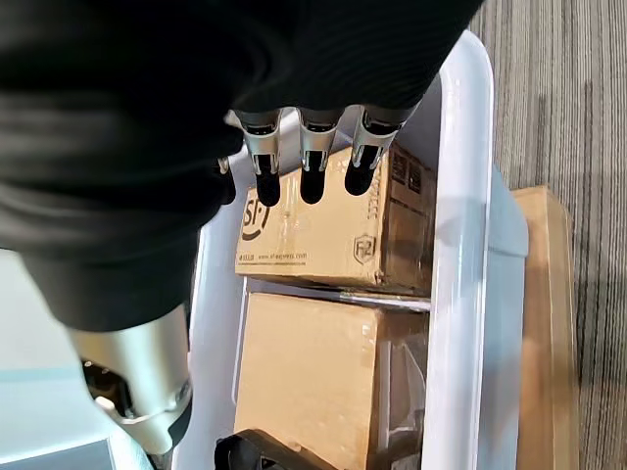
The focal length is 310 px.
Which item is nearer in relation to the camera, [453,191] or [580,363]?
[453,191]

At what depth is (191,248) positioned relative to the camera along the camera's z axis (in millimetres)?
63

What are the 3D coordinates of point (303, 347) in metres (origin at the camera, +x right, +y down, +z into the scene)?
(0.005, 0.109, 0.347)

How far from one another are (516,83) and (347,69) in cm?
70.2

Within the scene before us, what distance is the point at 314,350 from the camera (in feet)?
1.092

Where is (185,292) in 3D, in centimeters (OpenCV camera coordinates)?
(-2.5, 0.9, 6.7)

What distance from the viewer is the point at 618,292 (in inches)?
17.24

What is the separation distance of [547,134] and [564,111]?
1.71 inches

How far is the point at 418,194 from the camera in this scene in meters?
0.259

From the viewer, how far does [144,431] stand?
0.079m

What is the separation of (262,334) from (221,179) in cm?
36.3

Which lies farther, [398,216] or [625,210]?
[625,210]

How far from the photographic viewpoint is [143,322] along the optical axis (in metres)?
0.063

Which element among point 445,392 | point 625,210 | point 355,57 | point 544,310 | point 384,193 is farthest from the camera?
point 625,210

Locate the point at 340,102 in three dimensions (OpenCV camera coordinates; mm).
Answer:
(12, -41, 87)

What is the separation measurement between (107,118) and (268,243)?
1.035ft

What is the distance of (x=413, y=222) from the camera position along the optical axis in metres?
0.256

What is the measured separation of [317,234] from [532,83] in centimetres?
57.1

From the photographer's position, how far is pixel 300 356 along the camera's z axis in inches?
13.69

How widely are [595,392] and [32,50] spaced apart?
0.648 m

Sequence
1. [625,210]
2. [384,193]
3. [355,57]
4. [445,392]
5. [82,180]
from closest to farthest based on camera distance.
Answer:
[82,180] → [355,57] → [445,392] → [384,193] → [625,210]

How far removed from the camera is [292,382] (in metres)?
0.353

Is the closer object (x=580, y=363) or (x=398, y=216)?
(x=398, y=216)
